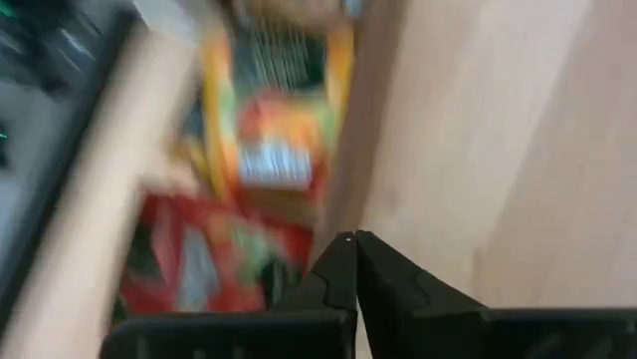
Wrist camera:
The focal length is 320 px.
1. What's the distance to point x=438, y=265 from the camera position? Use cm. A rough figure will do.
17 cm
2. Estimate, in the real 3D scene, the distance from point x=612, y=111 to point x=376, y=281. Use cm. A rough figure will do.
16 cm
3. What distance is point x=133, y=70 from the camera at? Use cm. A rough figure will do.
29 cm
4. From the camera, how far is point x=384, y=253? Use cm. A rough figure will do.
8 cm
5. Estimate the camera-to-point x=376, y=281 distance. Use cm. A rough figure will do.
8 cm
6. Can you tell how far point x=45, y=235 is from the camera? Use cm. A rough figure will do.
28 cm
